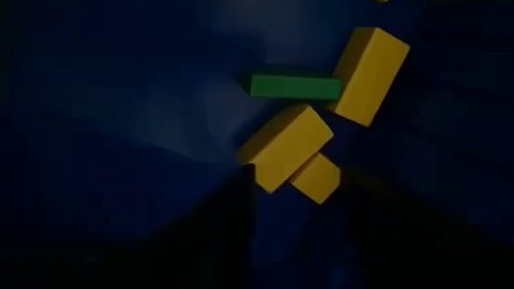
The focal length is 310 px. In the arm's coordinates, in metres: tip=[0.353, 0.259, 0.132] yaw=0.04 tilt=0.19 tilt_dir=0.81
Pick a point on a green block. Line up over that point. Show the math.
Green block: pixel (270, 86)
Where the gripper would land: (266, 119)
Gap right in the picture ≈ 0.000 m
Gap up in the picture ≈ 0.025 m
Picture right, in the arm's axes = (cos(yaw), sin(yaw)) = (cos(0.04), sin(0.04)) = (0.999, 0.040)
Picture up, in the arm's axes = (-sin(yaw), cos(yaw)) = (-0.040, 0.999)
Move = gap right × picture right + gap up × picture up = 0.000 × (0.999, 0.040) + 0.025 × (-0.040, 0.999) = (-0.001, 0.025) m
New position = tip + move = (0.353, 0.259) + (-0.001, 0.025) = (0.352, 0.284) m
Distance to move = √((-0.001)² + 0.025²) = 0.025 m
Lined up before the move (within 0.02 m)? 0.025 ≥ 0.02, so no
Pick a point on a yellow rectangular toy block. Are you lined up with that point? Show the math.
Yellow rectangular toy block: pixel (317, 178)
Where the gripper would land: (266, 119)
Gap right in the picture ≈ 0.033 m
Gap up in the picture ≈ -0.039 m
Picture right, in the arm's axes = (cos(yaw), sin(yaw)) = (cos(0.04), sin(0.04)) = (0.999, 0.040)
Picture up, in the arm's axes = (-sin(yaw), cos(yaw)) = (-0.040, 0.999)
Move = gap right × picture right + gap up × picture up = 0.033 × (0.999, 0.040) + (-0.039) × (-0.040, 0.999) = (0.035, -0.038) m
New position = tip + move = (0.353, 0.259) + (0.035, -0.038) = (0.388, 0.221) m
Distance to move = √(0.035² + (-0.038)²) = 0.052 m
Lined up (within 0.02 m)? 0.052 ≥ 0.02, so no
